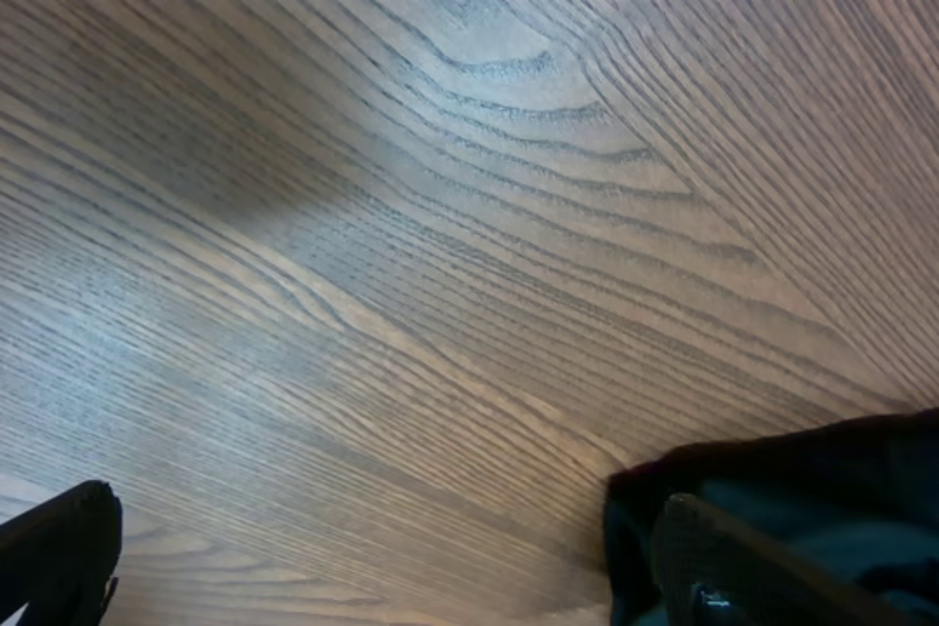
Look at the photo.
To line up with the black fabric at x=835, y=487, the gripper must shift right.
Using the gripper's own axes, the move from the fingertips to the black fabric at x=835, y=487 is 25.3 cm to the right, 15.7 cm down and 17.3 cm forward.
